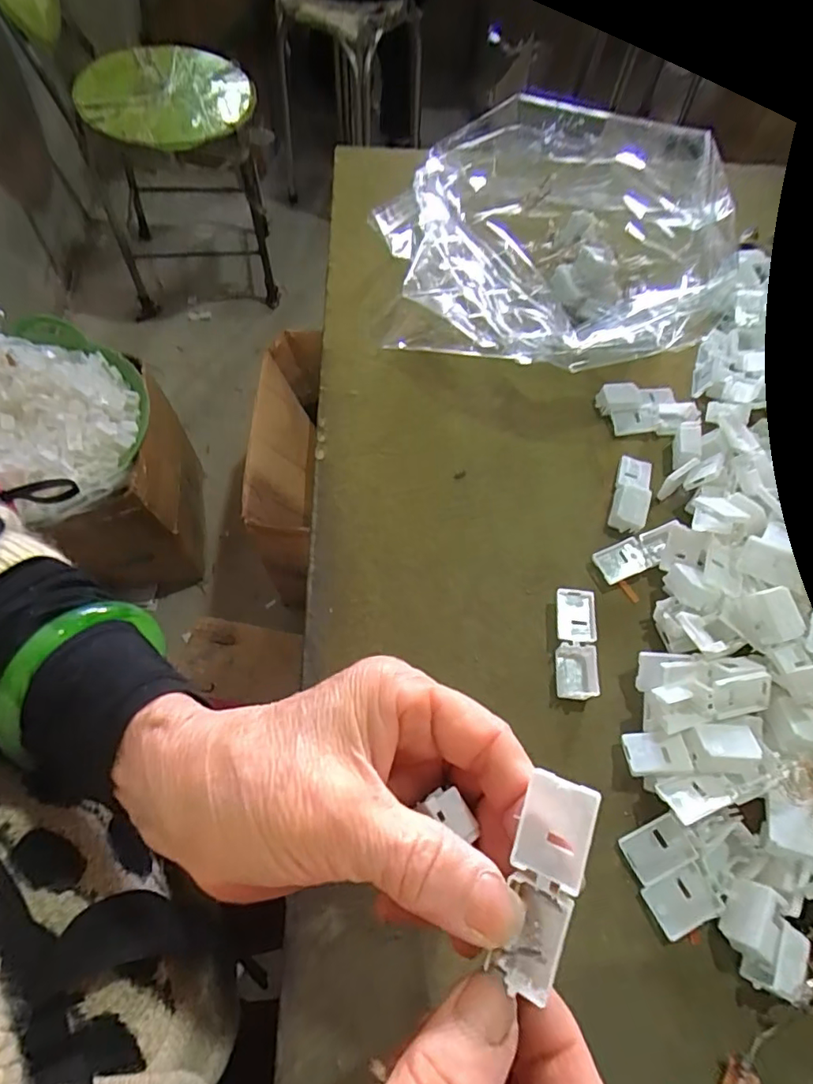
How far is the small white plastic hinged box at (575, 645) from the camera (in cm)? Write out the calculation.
Opposite edges: (572, 589), (578, 702)
Actual size ≈ 5.9 cm
Apparent size = √((578 - 572)² + (702 - 589)²) = 113 px
Focal length ≈ 530 px
Distance = focal length · actual size / apparent size = 530 · 5.9 / 113 = 27.7 cm
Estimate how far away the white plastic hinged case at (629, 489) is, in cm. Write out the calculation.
Opposite edges: (638, 459), (623, 533)
Actual size ≈ 4.6 cm
Apparent size = √((638 - 623)² + (533 - 459)²) = 76 px
Distance = focal length · actual size / apparent size = 530 · 4.6 / 76 = 32.1 cm
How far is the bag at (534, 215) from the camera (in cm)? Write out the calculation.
Opposite edges: (373, 222), (736, 222)
Actual size ≈ 25.1 cm
Apparent size = 736 - 373 = 363 px
Distance = focal length · actual size / apparent size = 530 · 25.1 / 363 = 36.6 cm
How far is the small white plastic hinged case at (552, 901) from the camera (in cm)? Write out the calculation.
Opposite edges: (566, 779), (516, 997)
Actual size ≈ 6.2 cm
Apparent size = √((566 - 516)² + (997 - 779)²) = 224 px
Distance = focal length · actual size / apparent size = 530 · 6.2 / 224 = 14.7 cm
